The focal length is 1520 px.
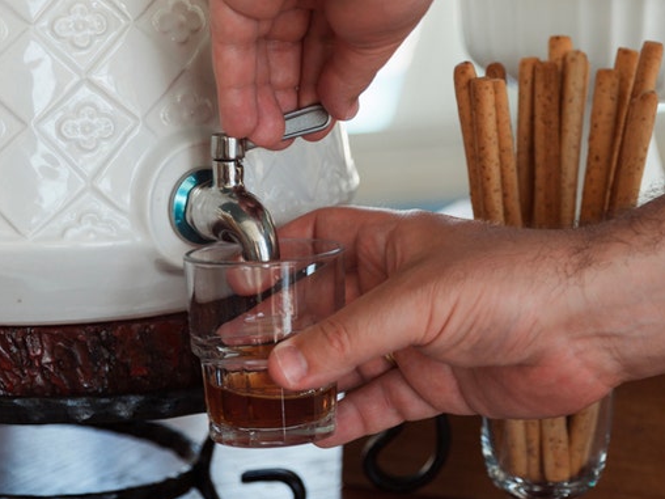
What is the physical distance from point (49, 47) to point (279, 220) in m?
0.20

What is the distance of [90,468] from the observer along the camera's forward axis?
120cm

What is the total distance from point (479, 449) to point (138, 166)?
1.18ft

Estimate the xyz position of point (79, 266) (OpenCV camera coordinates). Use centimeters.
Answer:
(-15, 1, 91)

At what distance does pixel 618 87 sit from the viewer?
3.16ft

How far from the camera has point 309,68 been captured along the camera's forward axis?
100 cm

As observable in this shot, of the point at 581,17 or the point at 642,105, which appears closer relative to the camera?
the point at 642,105

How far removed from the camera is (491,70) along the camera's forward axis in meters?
1.01

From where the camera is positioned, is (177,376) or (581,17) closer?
(177,376)

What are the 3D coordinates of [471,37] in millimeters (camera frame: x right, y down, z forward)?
(111, -169, 1215)

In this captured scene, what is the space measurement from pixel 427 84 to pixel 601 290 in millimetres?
3780

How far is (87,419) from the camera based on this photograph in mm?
921

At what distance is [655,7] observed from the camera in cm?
112

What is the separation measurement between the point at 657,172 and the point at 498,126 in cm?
30

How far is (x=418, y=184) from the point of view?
4.51m

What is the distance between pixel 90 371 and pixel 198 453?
278mm

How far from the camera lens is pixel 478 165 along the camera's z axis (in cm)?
96

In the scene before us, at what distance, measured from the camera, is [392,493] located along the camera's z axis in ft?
3.76

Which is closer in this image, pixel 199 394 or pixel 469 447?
pixel 199 394

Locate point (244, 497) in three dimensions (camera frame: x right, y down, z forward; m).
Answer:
(-0.07, 0.18, 1.14)

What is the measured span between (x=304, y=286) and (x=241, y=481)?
0.26 metres
